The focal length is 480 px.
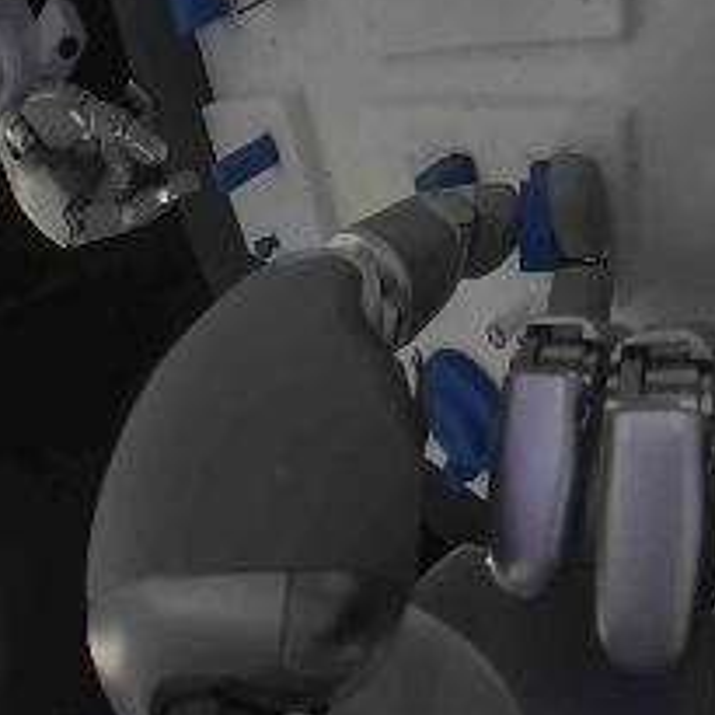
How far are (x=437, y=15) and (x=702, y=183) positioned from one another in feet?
0.30

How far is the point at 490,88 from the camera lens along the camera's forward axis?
14.1 centimetres

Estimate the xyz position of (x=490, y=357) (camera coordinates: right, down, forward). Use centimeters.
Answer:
(6.2, 0.1, 21.7)

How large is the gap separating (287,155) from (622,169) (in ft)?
0.64

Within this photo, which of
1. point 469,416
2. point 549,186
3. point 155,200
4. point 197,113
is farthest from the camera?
point 197,113

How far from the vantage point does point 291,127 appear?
9.65 inches

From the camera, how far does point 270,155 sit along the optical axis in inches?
10.52

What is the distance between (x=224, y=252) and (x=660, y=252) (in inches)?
21.20

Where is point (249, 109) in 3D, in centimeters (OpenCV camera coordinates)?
(-7.1, -11.9, 27.8)

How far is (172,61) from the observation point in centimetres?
45.1

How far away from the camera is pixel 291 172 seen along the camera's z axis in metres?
0.27

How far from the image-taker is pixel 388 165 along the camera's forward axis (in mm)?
194

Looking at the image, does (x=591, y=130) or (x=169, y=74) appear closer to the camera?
(x=591, y=130)

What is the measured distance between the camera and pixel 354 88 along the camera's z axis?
203 mm

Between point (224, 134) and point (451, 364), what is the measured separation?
0.22 metres

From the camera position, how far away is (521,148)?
0.434 ft

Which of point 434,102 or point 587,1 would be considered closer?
point 587,1
